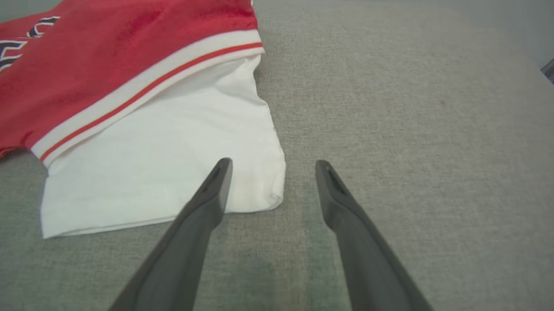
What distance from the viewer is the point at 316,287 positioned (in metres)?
0.099

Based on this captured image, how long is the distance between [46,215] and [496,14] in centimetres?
49.7

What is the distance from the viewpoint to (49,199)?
11.2cm

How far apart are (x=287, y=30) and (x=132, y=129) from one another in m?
0.163

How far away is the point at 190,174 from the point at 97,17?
0.372 ft

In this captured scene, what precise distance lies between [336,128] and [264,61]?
0.086 meters

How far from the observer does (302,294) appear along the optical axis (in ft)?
0.321

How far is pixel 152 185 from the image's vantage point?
11.5 cm

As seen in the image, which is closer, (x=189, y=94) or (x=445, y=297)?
(x=445, y=297)

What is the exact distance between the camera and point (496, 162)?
13.6cm

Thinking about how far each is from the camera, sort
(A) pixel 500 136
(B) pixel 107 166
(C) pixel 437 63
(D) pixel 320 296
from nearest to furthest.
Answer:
(D) pixel 320 296 < (B) pixel 107 166 < (A) pixel 500 136 < (C) pixel 437 63

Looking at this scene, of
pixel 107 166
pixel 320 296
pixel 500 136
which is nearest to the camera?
pixel 320 296

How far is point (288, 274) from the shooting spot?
0.101m

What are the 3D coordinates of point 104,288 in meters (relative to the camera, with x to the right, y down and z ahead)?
(-0.081, 0.065, 0.095)

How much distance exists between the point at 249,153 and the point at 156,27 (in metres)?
0.097

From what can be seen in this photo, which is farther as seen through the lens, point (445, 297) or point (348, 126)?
point (348, 126)

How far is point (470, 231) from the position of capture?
0.372 feet

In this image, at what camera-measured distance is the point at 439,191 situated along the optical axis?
124 millimetres

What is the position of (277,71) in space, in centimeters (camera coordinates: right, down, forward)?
(0.1, -6.6, 17.0)

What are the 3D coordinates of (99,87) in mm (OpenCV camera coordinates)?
(-112, -42, 130)

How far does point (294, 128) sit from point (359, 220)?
0.265 ft

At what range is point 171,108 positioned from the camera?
0.145m

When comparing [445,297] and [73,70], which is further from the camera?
[73,70]
